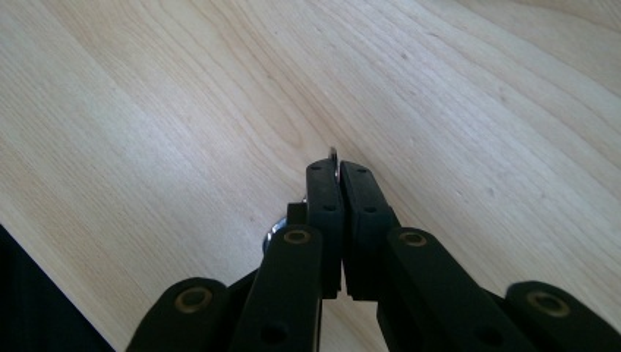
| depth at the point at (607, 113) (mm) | 137 |
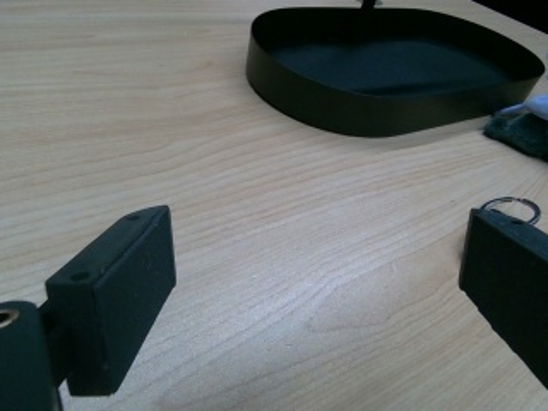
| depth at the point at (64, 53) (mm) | 270 |
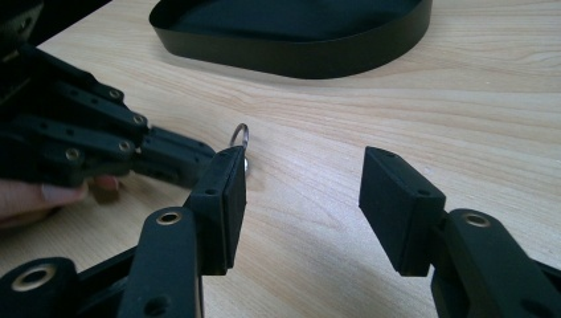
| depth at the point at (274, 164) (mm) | 172 |
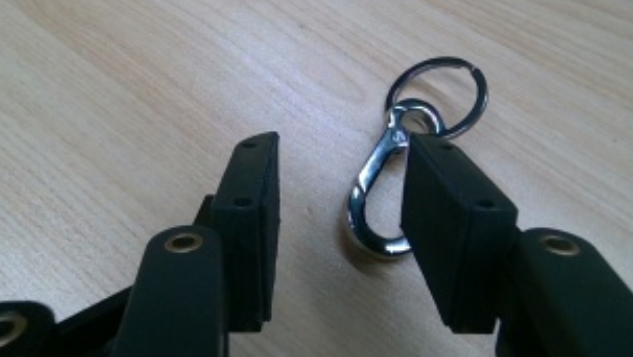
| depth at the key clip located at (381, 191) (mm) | 131 |
